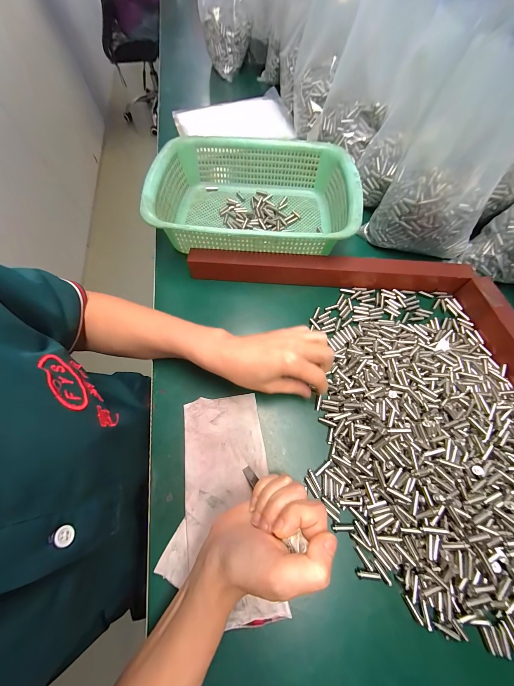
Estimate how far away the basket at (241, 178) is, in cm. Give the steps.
Endpoints: (140, 197), (362, 200)
True size ≈ 35.0 cm
Apparent size = sqrt((362 - 140)^2 + (200 - 197)^2) = 222 px
Focal length ≈ 240 px
Depth = focal length * true size / apparent size = 240 * 35.0 / 222 = 37.8 cm
